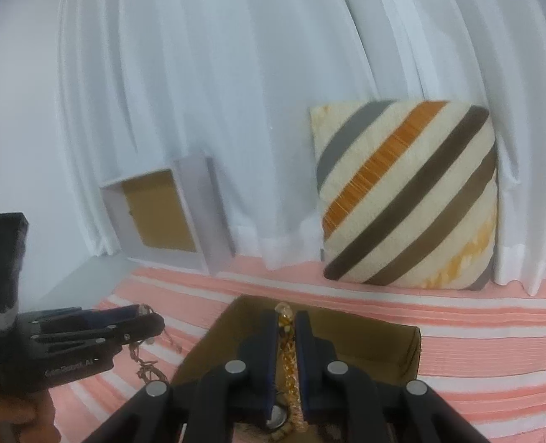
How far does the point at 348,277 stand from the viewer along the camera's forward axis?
51.6 cm

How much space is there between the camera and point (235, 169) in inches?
24.28

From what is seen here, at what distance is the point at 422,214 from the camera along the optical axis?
401mm

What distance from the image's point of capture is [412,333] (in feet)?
0.895

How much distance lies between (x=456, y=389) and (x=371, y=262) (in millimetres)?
290

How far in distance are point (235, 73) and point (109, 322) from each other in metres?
0.519

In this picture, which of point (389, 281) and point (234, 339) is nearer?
point (234, 339)

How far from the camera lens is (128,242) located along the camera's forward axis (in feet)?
2.871

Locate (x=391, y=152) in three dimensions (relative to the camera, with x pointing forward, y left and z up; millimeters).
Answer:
(414, -210, 129)

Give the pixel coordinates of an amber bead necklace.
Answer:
(288,362)

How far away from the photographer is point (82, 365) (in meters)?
0.096

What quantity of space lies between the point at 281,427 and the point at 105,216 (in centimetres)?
96.9

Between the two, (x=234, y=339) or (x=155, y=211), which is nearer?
(x=234, y=339)

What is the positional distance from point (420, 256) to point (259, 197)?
0.363 m

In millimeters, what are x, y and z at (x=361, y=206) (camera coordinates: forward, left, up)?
(455, -162, 29)

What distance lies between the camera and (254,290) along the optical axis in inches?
22.02

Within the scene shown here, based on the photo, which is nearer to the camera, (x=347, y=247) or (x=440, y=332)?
(x=440, y=332)

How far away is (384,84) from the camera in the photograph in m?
0.436
